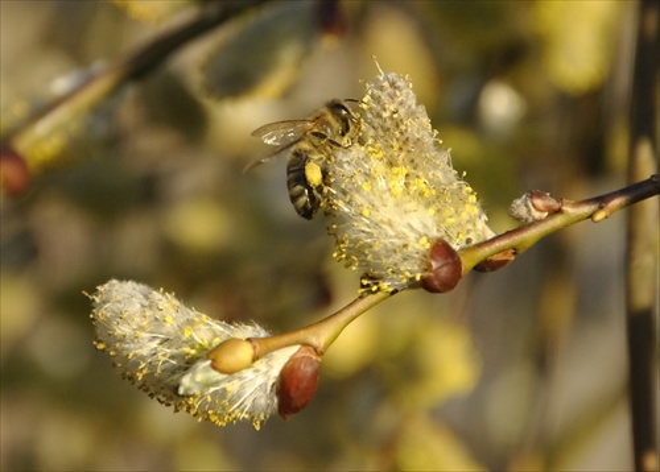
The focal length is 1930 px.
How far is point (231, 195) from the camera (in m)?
0.291
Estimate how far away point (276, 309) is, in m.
0.276
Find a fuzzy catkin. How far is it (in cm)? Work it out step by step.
Position in the image: (397, 191)
Edges: (390, 73), (400, 289)
Size in pixels = √((400 - 390)² + (289 - 73)²) = 216 px
Actual size ≈ 2.1 cm
Depth = focal length · actual size / size in pixels = 1930 · 2.1 / 216 = 18.8 cm
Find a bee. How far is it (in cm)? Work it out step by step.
Position in the image: (310, 150)
Edges: (291, 202), (334, 100)
Size in pixels = √((334 - 291)² + (202 - 100)²) = 111 px
Actual size ≈ 1.2 cm
Depth = focal length · actual size / size in pixels = 1930 · 1.2 / 111 = 20.9 cm
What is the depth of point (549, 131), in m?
0.285
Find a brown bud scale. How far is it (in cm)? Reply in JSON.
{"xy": [297, 381], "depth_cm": 18.1}
